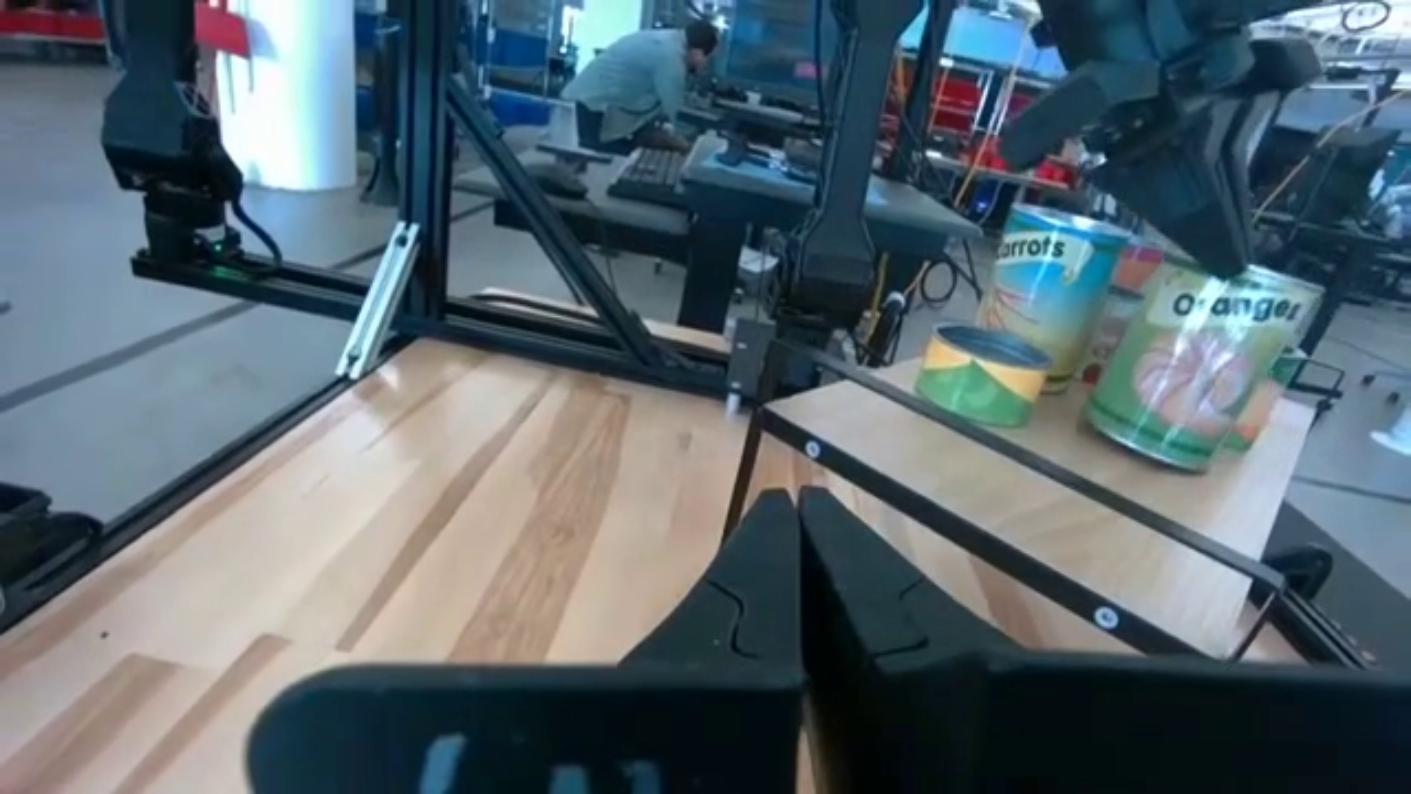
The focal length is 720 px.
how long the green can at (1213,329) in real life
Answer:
The real-world length of the green can at (1213,329) comes to approximately 0.099 meters.
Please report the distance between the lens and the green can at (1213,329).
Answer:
The range from the camera to the green can at (1213,329) is 0.340 meters.
